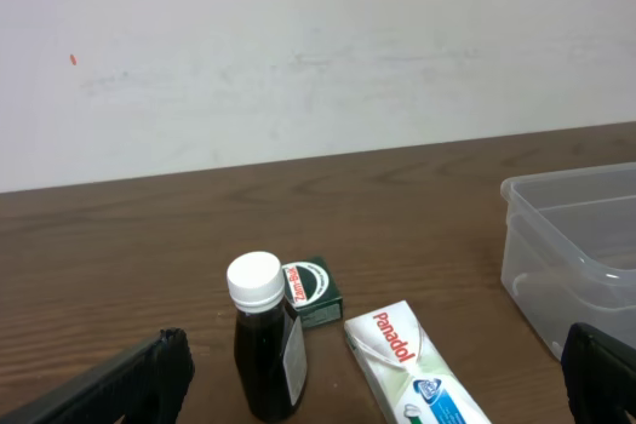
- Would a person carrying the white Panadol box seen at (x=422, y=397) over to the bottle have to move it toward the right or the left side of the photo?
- Left.
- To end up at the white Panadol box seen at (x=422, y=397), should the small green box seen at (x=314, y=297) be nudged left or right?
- Right.
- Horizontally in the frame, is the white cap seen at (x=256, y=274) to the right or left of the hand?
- Left.
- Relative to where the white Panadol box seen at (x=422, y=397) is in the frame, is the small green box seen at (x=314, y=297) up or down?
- Up.
